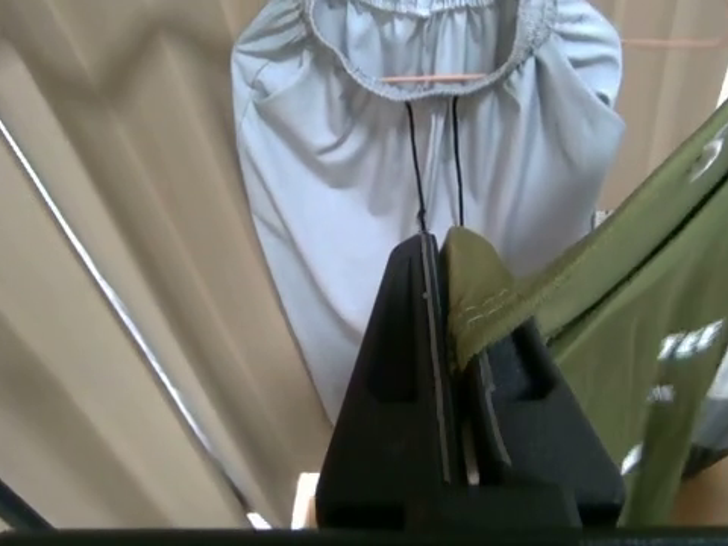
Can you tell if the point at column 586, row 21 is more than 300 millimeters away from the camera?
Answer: Yes
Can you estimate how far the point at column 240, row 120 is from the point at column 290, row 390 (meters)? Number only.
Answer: 0.496
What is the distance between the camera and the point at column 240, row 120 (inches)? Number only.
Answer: 24.6
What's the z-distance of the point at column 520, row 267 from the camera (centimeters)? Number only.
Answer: 59.1
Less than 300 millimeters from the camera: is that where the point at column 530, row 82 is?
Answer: No
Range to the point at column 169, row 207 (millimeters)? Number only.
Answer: 693
